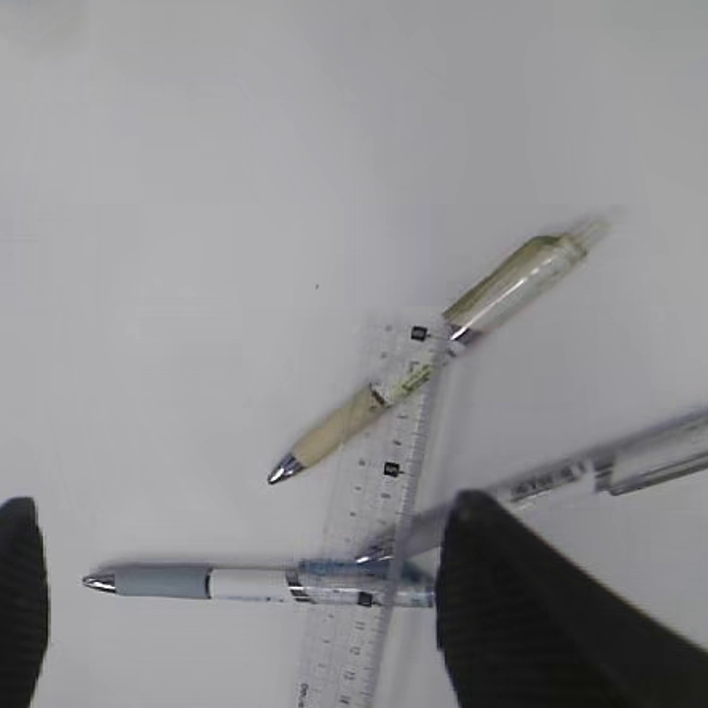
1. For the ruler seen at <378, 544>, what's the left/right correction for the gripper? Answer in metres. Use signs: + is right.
+0.053
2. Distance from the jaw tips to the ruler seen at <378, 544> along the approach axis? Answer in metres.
0.127
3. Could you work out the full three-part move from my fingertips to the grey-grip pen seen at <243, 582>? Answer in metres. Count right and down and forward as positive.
(+0.004, +0.135, +0.142)
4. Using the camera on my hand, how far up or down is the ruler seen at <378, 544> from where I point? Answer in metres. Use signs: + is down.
+0.106
